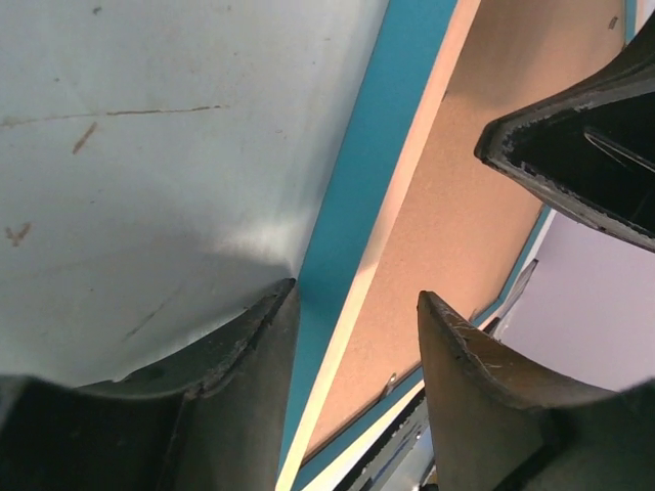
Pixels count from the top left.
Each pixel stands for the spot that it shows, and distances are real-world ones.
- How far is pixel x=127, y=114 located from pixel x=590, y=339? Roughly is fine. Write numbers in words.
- Ninety centimetres
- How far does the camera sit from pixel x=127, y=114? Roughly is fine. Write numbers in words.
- Eight centimetres
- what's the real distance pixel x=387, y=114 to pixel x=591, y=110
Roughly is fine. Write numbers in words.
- Seven centimetres
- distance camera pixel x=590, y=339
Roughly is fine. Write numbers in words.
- Seventy-nine centimetres
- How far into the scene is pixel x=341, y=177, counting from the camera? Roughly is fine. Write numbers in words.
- Fourteen centimetres
